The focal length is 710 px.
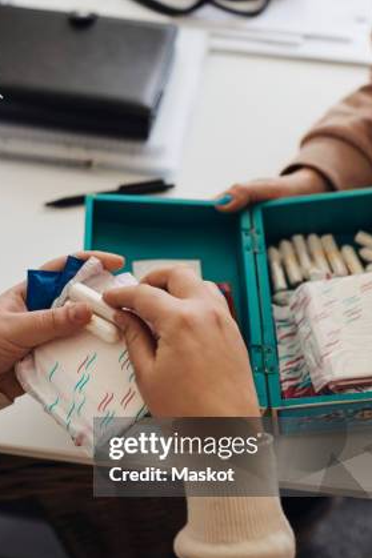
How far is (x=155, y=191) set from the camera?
80 cm

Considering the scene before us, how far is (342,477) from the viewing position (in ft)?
1.95

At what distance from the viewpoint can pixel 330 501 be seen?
3.78 ft

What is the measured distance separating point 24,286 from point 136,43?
40 centimetres

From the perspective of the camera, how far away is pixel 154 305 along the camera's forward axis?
53cm

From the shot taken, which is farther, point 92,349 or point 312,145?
point 312,145

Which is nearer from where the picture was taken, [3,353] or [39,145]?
[3,353]

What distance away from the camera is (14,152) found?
0.82 meters

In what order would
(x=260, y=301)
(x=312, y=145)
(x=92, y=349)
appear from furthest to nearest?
(x=312, y=145) > (x=260, y=301) > (x=92, y=349)

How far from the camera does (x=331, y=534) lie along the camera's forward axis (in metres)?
1.18

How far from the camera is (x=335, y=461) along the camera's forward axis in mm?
605

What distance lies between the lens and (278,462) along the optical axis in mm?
602

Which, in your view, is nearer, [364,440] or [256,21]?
[364,440]

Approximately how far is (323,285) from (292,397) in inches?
4.1

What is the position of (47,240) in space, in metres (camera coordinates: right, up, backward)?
(-0.15, 0.04, -0.75)

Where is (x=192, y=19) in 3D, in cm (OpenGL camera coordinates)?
(1, 36, -99)

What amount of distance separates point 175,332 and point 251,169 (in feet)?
1.14

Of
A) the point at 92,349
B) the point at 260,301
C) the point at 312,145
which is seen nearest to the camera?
the point at 92,349

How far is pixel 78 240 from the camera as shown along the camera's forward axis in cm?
75

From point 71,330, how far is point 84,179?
1.03 ft

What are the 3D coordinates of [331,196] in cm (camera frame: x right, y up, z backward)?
(14, 8, -69)

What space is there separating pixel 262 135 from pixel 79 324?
42 cm

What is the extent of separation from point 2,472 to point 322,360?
37cm
